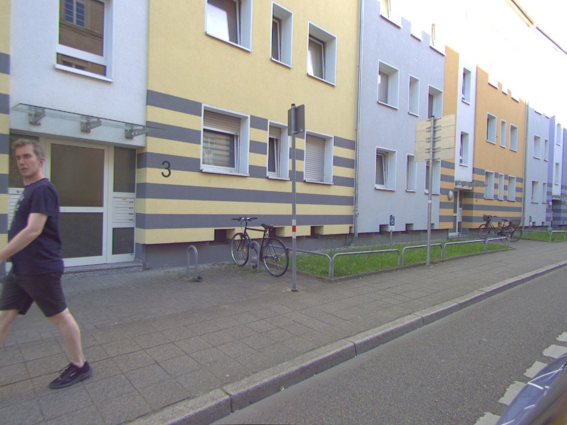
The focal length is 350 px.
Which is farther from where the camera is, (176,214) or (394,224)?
(394,224)

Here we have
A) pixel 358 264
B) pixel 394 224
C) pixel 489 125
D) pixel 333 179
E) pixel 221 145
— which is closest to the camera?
pixel 358 264

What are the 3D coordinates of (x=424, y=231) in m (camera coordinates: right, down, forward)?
(5.59, 0.74, 14.53)

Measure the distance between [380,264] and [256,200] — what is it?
3.12m

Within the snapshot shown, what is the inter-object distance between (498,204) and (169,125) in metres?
18.4

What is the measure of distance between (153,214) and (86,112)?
201 cm

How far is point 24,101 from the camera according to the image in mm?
4979

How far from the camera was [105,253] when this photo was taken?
247 inches

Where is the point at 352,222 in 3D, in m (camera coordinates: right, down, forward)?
(2.13, 0.29, 11.13)

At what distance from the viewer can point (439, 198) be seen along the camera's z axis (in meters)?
14.9

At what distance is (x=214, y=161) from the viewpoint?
25.6 feet

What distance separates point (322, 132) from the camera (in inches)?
391

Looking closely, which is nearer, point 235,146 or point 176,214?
point 176,214

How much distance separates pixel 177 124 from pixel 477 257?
872 centimetres

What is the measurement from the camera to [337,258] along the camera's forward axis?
805cm

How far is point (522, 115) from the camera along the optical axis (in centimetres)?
2135

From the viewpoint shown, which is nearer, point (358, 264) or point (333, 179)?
point (358, 264)

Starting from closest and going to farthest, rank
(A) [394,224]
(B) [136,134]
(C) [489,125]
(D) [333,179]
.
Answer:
1. (B) [136,134]
2. (D) [333,179]
3. (A) [394,224]
4. (C) [489,125]

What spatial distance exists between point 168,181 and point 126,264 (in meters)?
1.69

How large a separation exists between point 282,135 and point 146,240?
4.48 meters

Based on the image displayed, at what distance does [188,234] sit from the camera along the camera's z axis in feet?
23.0

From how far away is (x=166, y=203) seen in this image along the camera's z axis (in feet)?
21.8

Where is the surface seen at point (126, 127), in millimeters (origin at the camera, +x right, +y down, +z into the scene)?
(-2810, -1466, 6063)
